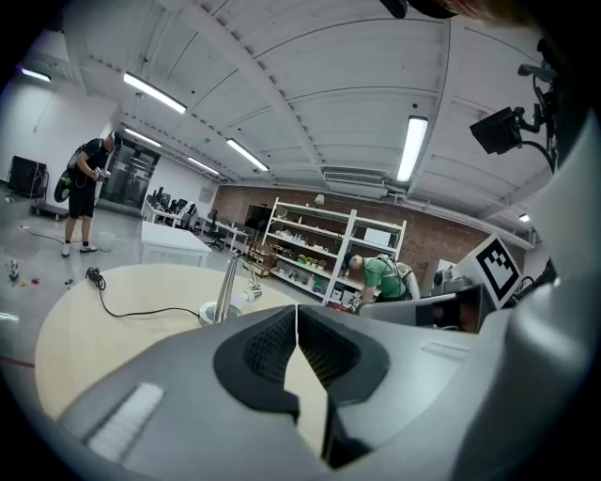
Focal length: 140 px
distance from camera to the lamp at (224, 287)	40.4 centimetres.
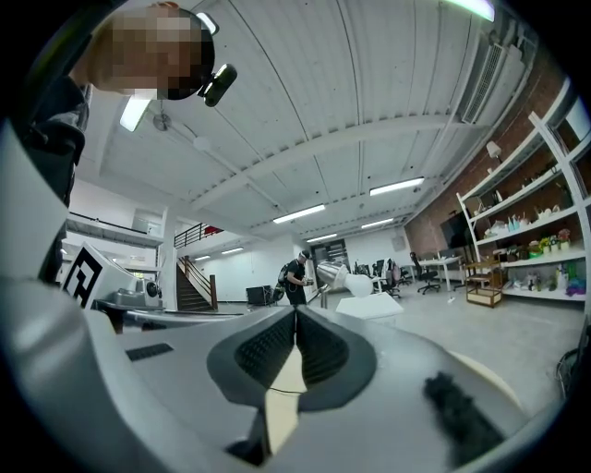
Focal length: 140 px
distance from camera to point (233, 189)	218.1 centimetres.
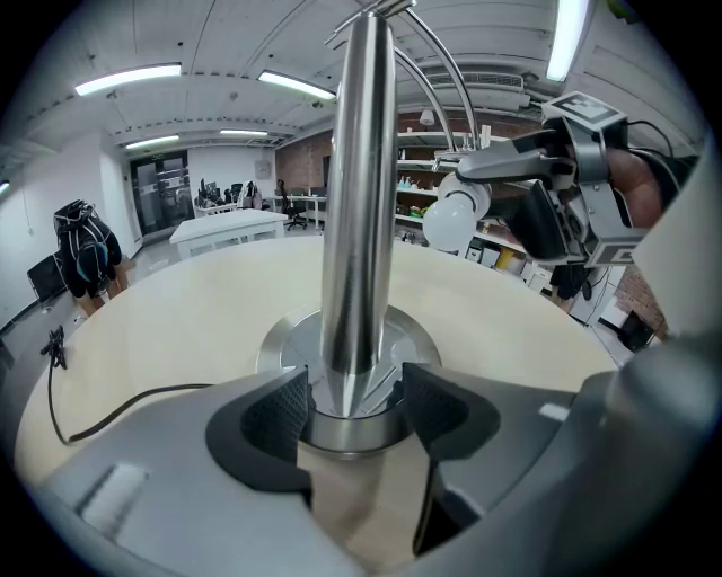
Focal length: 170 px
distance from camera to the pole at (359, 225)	6.8 centimetres.
